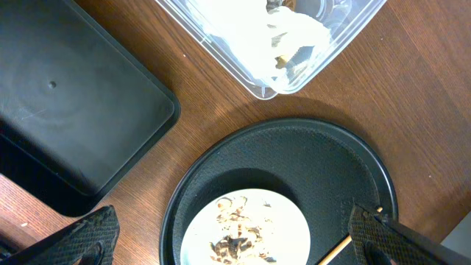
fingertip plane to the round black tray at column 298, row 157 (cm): 22.7
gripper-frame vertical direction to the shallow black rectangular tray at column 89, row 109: down
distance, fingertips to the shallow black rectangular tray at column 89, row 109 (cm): 27.2
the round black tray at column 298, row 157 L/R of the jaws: right
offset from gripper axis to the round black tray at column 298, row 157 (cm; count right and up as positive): 9.0, -11.3
